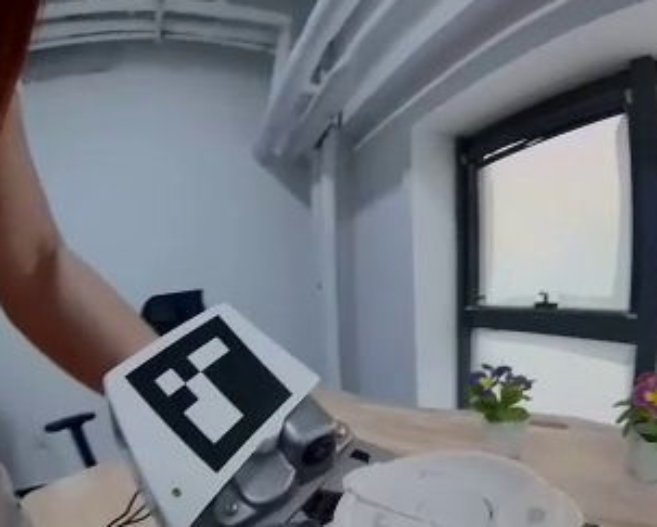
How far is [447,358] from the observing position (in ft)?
4.924

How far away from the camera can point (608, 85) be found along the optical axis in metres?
0.873

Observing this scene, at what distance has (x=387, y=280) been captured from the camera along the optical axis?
5.713 ft

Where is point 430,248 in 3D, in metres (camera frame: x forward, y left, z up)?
(1.526, -0.467, 0.085)

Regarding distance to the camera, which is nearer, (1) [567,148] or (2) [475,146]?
(1) [567,148]

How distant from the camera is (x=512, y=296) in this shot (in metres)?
1.312

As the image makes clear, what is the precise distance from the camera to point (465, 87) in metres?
1.221

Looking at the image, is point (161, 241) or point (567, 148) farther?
point (161, 241)

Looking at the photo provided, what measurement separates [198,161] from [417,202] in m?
1.492

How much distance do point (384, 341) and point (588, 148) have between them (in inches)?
52.72

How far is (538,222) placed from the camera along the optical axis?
119.8 cm

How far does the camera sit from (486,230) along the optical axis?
1488 mm

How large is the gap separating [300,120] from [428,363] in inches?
60.81

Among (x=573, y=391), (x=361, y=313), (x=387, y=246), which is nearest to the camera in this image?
(x=573, y=391)

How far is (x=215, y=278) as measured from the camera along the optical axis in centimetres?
220.9

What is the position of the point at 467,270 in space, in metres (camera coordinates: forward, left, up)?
(1.526, -0.664, -0.008)

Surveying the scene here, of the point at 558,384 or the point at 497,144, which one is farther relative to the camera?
the point at 497,144

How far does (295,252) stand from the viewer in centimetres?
237.5

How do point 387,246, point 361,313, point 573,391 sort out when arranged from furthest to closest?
1. point 361,313
2. point 387,246
3. point 573,391

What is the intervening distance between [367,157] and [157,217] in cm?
130.8

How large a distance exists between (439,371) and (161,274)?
1752 mm

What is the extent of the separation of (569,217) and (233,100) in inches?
87.92

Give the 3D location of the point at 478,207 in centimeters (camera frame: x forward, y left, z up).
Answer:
(151.8, -69.6, 30.5)
